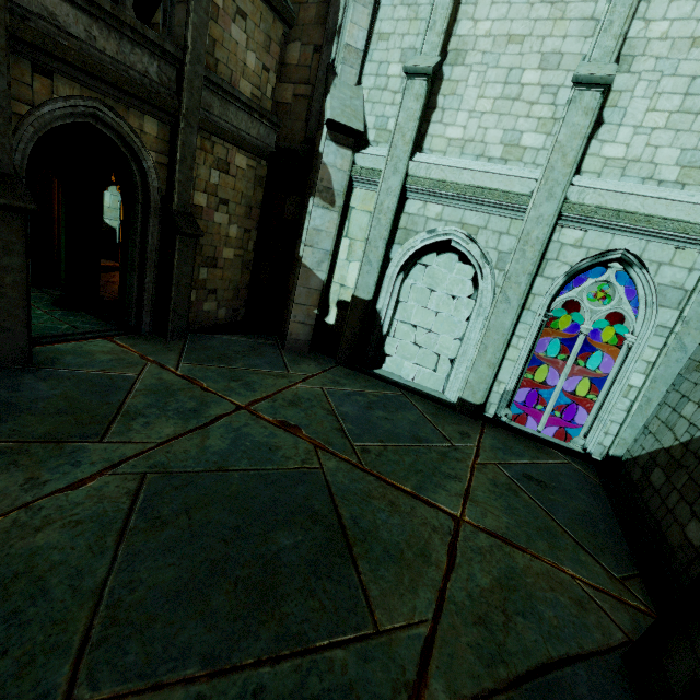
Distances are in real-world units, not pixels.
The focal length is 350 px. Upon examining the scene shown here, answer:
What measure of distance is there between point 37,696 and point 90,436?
3029 mm

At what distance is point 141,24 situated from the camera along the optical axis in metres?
6.16

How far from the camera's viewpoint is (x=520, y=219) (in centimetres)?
762

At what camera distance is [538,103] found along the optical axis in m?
7.33

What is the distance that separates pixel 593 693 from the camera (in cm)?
318

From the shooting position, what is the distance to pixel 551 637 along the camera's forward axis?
3605 millimetres

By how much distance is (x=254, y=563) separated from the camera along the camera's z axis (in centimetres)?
358

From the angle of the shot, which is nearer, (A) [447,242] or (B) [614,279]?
(B) [614,279]

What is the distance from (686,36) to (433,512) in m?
9.45

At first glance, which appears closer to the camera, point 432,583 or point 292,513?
point 432,583

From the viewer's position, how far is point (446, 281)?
888cm

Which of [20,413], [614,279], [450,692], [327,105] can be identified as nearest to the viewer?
[450,692]

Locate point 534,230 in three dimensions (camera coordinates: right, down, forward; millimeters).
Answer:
(3842, -2497, 7297)

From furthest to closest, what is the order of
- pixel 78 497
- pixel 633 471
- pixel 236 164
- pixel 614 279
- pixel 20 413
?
pixel 236 164
pixel 614 279
pixel 633 471
pixel 20 413
pixel 78 497

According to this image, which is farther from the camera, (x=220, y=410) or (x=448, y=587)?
(x=220, y=410)

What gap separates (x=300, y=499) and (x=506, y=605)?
262 cm

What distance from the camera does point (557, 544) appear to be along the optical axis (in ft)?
16.3

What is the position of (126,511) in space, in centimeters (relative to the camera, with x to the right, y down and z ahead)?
(-242, 175, 379)

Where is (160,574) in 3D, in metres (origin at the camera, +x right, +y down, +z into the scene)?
(-1.76, 2.09, 3.25)

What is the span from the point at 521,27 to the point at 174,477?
416 inches

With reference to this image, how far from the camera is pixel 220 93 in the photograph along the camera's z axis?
799 centimetres

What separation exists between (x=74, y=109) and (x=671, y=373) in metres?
11.8

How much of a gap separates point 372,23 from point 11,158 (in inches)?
322
